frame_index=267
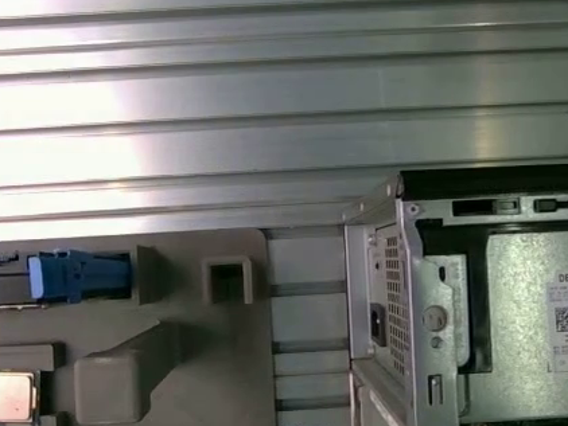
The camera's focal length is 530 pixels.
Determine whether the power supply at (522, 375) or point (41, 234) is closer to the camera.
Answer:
power supply at (522, 375)
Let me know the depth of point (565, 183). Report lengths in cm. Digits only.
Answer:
20.7
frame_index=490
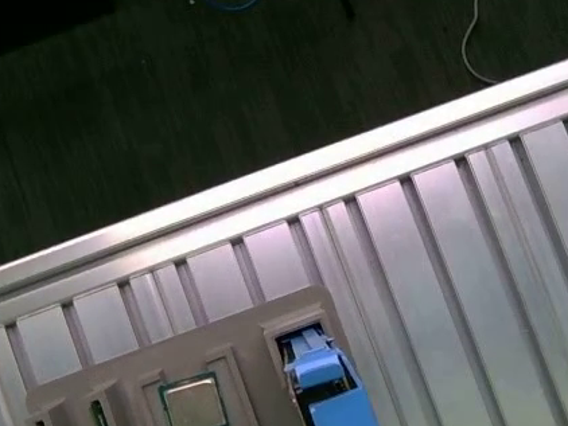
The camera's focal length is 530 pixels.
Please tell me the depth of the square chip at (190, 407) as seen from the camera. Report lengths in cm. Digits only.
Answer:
31.9
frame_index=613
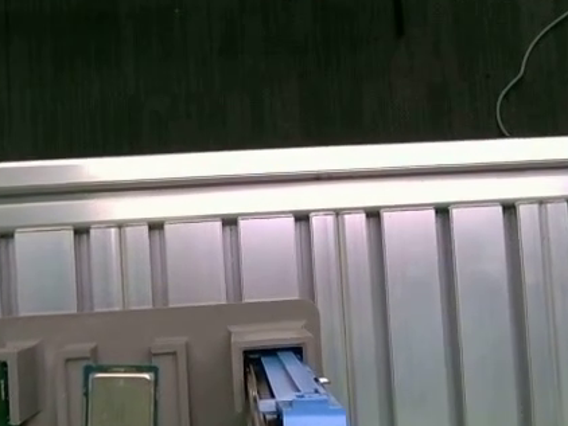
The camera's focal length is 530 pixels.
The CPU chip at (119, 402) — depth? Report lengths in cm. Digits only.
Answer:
25.7
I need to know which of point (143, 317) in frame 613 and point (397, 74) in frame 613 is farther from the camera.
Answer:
point (397, 74) in frame 613
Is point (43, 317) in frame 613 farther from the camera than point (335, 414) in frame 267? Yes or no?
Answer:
No.
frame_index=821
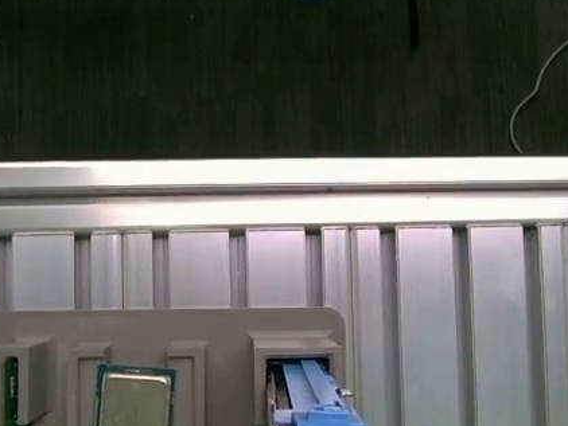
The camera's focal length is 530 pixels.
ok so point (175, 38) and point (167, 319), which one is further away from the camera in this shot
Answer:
point (175, 38)
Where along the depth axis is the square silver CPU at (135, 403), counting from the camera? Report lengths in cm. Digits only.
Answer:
24.1
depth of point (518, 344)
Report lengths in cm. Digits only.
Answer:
27.8
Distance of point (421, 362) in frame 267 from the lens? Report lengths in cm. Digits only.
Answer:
19.6
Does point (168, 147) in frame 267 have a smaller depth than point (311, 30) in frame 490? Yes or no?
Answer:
Yes.
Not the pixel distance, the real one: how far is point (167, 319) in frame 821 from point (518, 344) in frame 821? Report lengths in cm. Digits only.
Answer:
18.4
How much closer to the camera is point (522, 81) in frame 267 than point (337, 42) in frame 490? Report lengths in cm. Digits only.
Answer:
85.4
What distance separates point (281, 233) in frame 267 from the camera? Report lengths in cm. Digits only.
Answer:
37.3
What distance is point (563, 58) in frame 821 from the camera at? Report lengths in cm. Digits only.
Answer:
120.4
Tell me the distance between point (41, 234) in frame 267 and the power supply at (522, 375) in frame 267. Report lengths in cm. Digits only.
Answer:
31.4
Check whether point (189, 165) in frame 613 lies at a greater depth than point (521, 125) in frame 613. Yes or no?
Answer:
No.
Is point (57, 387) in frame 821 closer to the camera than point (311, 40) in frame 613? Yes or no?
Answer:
Yes.
